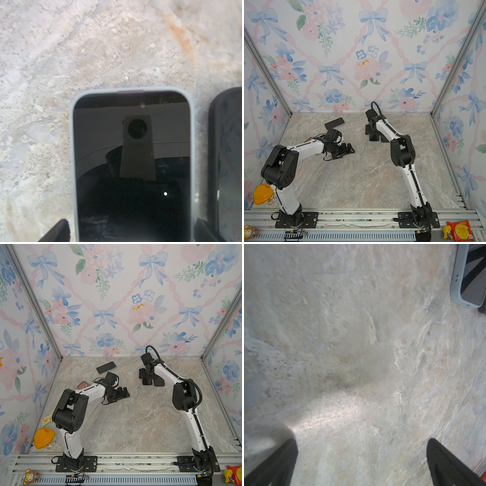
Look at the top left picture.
How far do the arm's fingertips sit from the pale-cased phone at (132, 156)? Answer: 1.6 in
